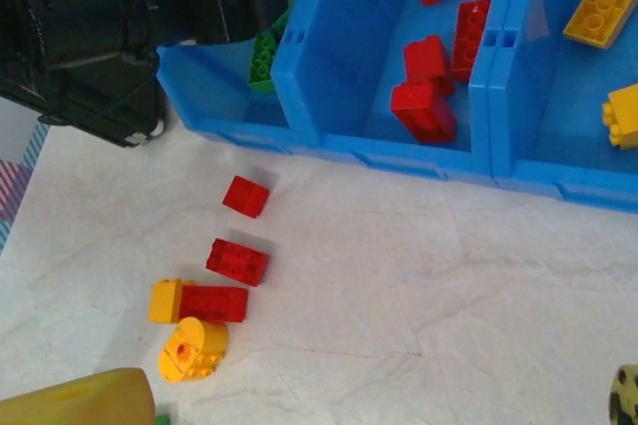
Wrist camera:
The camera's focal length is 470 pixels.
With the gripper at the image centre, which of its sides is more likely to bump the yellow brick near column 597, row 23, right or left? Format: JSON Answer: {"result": "right"}
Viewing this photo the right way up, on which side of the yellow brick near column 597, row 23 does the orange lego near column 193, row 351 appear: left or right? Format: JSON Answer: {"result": "left"}
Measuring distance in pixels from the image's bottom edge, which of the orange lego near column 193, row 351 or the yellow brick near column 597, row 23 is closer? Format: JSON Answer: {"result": "the orange lego"}
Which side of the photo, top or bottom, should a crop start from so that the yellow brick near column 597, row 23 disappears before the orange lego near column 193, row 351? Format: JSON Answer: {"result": "top"}
